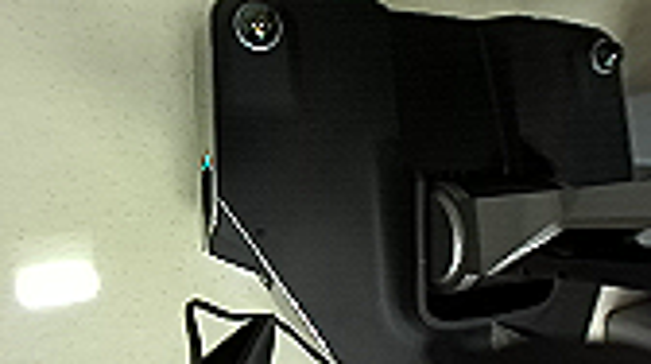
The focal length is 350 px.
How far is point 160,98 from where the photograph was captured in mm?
652

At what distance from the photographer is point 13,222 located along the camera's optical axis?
1.998 ft

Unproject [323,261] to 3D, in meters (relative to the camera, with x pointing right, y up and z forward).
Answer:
(-0.002, -0.090, 0.402)

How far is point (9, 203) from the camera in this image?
607mm

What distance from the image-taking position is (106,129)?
2.081ft

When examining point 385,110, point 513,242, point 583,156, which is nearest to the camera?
point 513,242

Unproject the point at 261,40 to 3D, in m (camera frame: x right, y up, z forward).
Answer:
(-0.075, 0.165, 0.410)

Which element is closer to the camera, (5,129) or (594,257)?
(594,257)

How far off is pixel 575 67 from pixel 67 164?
34.05 inches

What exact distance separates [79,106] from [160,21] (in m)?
0.211

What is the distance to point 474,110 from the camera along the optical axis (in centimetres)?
53.3

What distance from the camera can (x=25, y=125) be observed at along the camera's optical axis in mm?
608

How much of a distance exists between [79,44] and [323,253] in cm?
58.1

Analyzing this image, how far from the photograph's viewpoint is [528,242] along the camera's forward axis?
0.366 metres

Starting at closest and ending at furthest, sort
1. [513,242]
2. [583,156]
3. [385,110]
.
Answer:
[513,242]
[385,110]
[583,156]

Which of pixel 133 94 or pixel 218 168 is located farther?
pixel 133 94

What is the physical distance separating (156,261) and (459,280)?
0.548 meters

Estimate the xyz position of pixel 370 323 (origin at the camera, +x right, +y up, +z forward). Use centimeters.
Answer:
(5.1, -16.3, 40.6)

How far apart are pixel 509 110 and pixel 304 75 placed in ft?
1.031

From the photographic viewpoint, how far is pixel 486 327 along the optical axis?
0.436 meters

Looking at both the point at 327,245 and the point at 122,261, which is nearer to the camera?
the point at 327,245

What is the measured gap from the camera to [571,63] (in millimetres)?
551

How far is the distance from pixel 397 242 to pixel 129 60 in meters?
0.572
